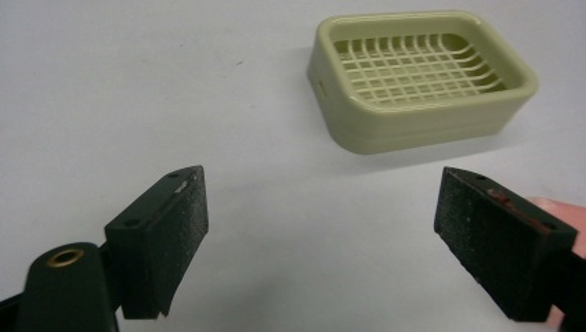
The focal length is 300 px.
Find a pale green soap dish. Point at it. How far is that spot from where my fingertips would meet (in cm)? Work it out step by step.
Where the fingertips would meet: pixel (318, 186), depth ≈ 11.4 cm
Pale green soap dish: pixel (422, 80), depth ≈ 19.0 cm
Forward = object depth − fingertip depth = 19.0 − 11.4 = 7.6 cm
Right of the fingertips ≈ 7.2 cm
Down from the fingertips ≈ -6.2 cm
Distance = √(forward² + right² + down²) = √(7.6² + 7.2² + (-6.2)²) = 12.2 cm
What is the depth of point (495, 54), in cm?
18.9
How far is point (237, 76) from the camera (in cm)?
19.8
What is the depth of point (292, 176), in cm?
16.2
